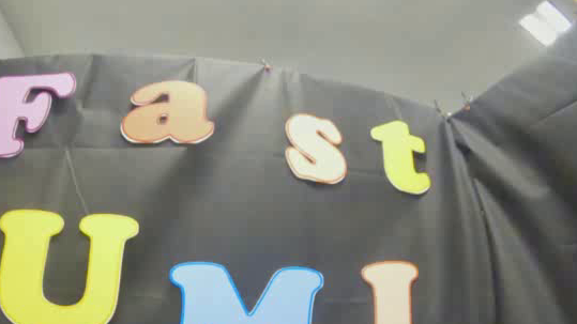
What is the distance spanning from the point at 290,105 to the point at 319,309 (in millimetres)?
607

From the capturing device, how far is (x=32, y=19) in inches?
65.61

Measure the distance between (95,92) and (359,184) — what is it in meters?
0.740

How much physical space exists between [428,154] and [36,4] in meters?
2.329

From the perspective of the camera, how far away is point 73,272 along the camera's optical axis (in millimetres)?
580

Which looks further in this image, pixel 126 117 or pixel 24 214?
pixel 126 117

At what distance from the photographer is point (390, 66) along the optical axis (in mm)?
2315

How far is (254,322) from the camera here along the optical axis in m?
0.655

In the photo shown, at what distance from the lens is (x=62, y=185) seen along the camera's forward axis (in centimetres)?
65.1

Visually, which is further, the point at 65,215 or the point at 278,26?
the point at 278,26

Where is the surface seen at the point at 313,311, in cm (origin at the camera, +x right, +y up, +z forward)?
(7.2, -37.1, 70.4)

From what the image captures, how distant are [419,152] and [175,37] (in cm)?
177.0

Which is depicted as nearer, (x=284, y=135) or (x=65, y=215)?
(x=65, y=215)

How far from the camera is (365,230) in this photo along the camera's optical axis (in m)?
0.831

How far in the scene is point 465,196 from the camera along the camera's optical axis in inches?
36.37

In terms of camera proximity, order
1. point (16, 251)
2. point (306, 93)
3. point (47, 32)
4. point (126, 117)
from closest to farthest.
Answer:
1. point (16, 251)
2. point (126, 117)
3. point (306, 93)
4. point (47, 32)

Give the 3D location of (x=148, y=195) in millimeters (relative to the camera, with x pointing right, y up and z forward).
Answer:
(-311, -78, 714)

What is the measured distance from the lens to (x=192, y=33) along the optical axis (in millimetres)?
2051

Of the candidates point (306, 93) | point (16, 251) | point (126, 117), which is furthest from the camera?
point (306, 93)

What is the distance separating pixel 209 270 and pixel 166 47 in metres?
1.954

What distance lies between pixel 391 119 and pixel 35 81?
1040 mm

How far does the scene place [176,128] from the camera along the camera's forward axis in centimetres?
82.9

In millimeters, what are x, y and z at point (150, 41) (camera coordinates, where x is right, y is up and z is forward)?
(-824, 974, 2054)
